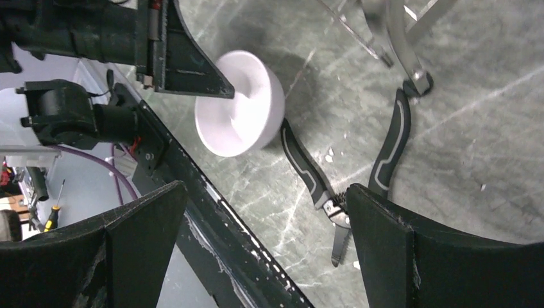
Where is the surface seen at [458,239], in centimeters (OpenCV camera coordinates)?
(4.6, 2.2, 7.1)

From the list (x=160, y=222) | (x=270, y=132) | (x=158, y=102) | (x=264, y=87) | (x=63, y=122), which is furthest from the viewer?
(x=158, y=102)

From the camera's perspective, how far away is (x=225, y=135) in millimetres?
329

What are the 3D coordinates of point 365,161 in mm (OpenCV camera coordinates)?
(84, 8, 266)

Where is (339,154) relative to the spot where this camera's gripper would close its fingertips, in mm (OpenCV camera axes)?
(68, -16, 132)

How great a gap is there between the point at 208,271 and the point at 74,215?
17.95 inches

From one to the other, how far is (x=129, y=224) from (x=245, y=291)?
29.3 cm

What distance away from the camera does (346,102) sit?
10.91 inches

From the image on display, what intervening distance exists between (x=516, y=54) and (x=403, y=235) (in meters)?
0.21

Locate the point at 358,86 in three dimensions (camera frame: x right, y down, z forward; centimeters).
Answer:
(8.0, -6.4, 27.0)

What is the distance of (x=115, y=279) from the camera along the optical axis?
3.33 inches

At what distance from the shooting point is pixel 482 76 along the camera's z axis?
0.21m

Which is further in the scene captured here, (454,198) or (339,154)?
(339,154)

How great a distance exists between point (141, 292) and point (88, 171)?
61.6 centimetres

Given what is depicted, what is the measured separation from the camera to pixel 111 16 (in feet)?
0.83

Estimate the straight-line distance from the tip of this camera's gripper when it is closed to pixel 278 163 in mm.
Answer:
174

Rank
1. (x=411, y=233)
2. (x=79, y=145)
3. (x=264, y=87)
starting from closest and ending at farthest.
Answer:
(x=411, y=233) < (x=264, y=87) < (x=79, y=145)

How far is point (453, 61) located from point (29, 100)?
1.564 feet

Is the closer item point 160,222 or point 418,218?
point 418,218

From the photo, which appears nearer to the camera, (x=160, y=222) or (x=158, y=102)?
(x=160, y=222)

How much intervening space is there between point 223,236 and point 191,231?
0.192 ft

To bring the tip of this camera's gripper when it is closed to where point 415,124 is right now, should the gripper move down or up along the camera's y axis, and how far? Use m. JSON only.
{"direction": "up", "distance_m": 0.044}

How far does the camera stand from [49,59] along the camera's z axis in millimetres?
596

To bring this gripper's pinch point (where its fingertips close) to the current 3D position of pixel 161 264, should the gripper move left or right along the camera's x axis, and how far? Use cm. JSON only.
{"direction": "left", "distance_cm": 4.4}

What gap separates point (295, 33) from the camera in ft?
1.02

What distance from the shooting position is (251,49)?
347 millimetres

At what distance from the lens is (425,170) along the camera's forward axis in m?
0.24
